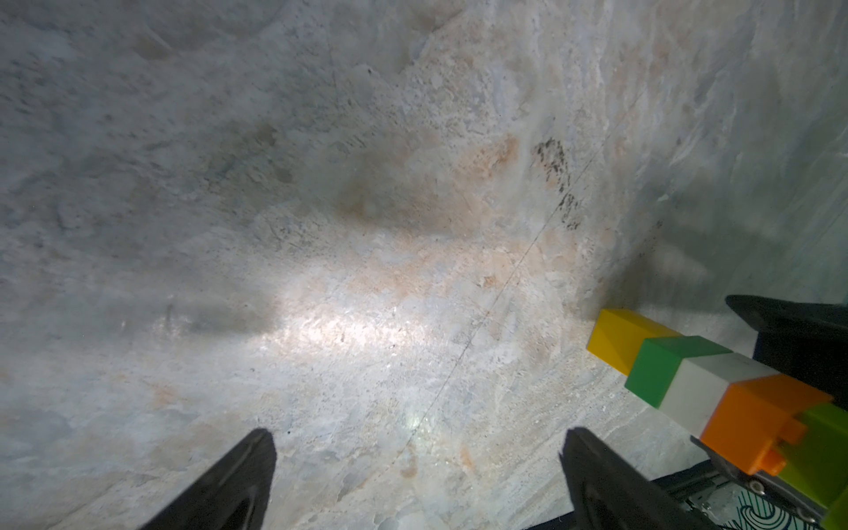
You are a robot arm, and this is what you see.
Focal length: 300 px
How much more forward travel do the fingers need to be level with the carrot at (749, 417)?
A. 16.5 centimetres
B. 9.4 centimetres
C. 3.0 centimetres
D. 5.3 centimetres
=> C. 3.0 centimetres
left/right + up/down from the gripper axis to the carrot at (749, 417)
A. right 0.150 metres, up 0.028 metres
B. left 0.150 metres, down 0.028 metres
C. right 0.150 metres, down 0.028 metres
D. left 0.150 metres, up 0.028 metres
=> C. right 0.150 metres, down 0.028 metres
